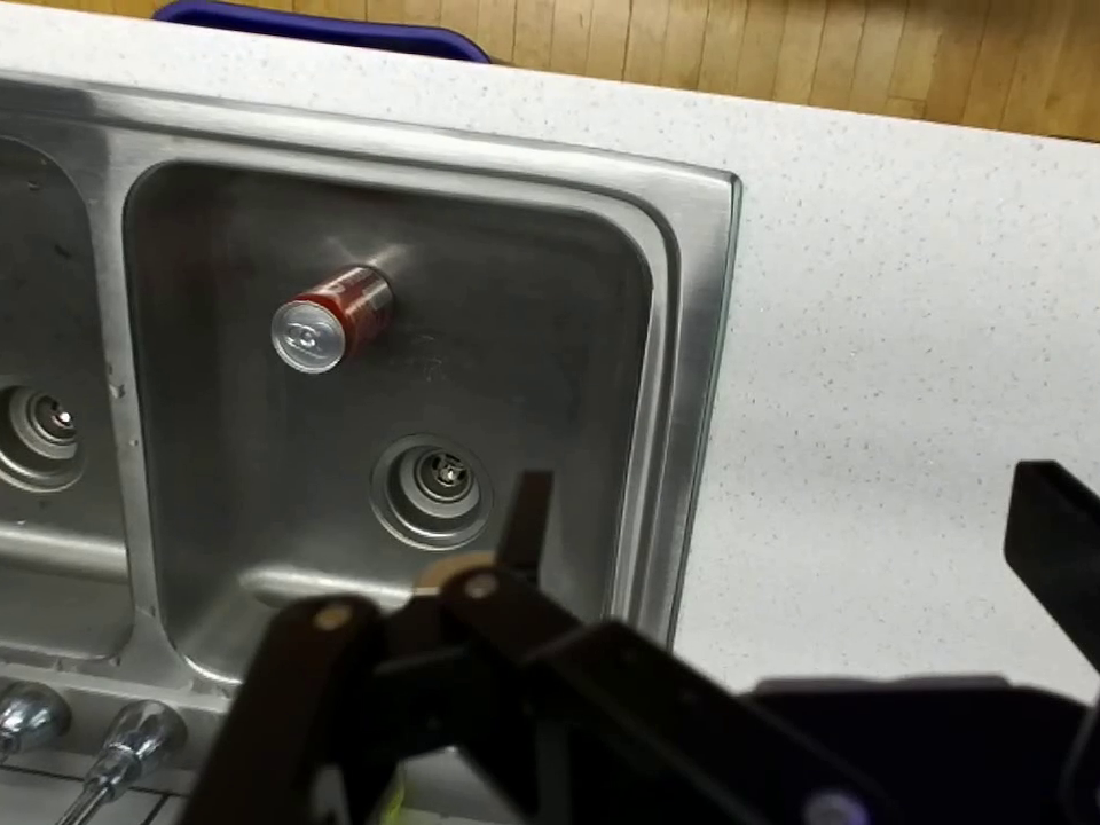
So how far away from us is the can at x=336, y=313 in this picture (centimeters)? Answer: 59.5 cm
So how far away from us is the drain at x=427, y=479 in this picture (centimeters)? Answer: 78.2 cm
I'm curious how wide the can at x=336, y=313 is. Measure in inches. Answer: 2.1 in
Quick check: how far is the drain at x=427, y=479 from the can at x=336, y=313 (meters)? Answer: 0.232 m
